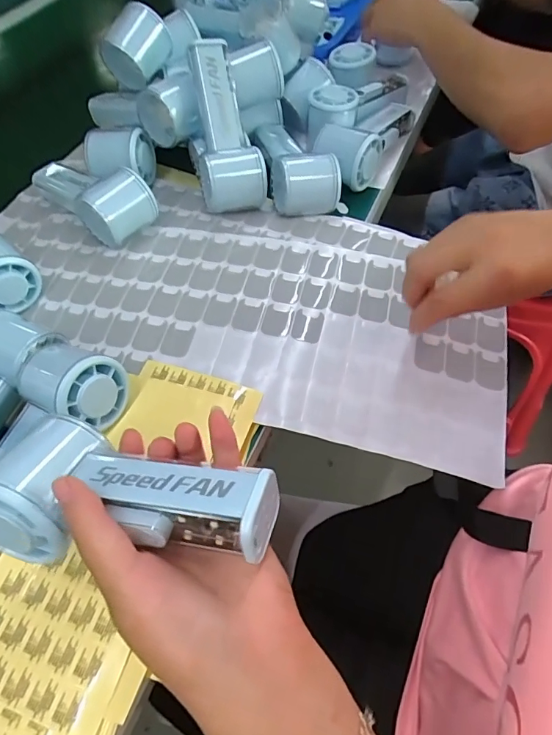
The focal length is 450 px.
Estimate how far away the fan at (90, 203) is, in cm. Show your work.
Edge pixels: (53, 162), (137, 231)
Physical size ≈ 11.3 cm
Size in pixels = √((137 − 53)² + (231 − 162)²) = 109 px
Depth = focal length × physical size ÷ size in pixels = 450 × 11.3 ÷ 109 = 46.7 cm
